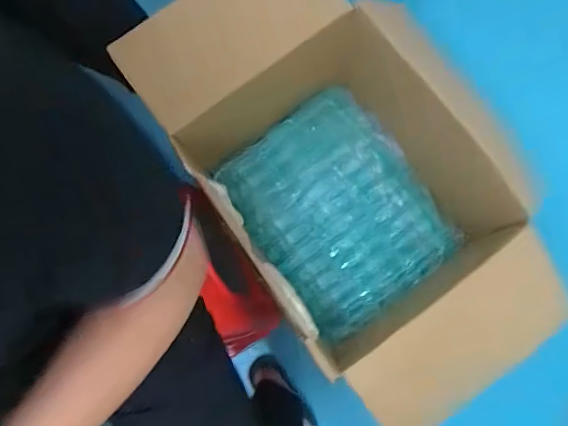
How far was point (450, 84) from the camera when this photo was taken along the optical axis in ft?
3.28

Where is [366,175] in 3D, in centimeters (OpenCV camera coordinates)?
(18.9, -8.5, 100.9)

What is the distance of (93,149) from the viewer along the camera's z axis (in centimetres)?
96.8

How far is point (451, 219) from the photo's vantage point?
102.6cm

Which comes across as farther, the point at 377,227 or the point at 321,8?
the point at 377,227

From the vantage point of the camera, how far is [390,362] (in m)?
0.98

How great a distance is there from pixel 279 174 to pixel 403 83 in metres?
0.33

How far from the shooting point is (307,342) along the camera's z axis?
73.2 centimetres

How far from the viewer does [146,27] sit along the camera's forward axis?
83.1cm

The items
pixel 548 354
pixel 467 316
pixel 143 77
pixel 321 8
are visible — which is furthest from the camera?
pixel 548 354

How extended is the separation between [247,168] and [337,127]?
22.4 cm

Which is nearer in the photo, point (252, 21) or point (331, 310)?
point (252, 21)

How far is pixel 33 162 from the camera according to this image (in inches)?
36.68

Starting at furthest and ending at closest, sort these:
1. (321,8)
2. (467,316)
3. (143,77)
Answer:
(467,316) > (143,77) > (321,8)

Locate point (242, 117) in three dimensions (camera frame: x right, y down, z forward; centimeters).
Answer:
(-9.4, -22.0, 104.9)

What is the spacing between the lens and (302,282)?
38.75 inches

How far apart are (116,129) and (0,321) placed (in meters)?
0.42

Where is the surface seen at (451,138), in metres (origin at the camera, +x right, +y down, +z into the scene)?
(0.371, -0.165, 0.969)

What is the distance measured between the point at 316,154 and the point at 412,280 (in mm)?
354

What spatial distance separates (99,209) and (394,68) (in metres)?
0.70

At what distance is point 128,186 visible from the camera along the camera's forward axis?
3.338 ft

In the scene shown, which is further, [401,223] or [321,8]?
[401,223]

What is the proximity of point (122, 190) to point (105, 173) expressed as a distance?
0.162ft
